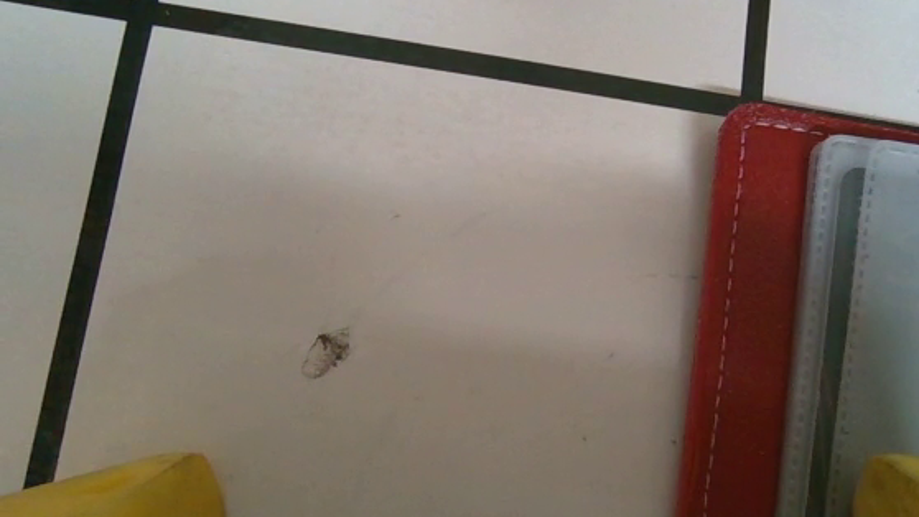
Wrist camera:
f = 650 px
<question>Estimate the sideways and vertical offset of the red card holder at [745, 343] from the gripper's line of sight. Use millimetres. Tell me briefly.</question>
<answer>Roughly 33 mm right and 15 mm up.</answer>
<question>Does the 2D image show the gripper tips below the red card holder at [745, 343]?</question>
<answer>Yes.</answer>
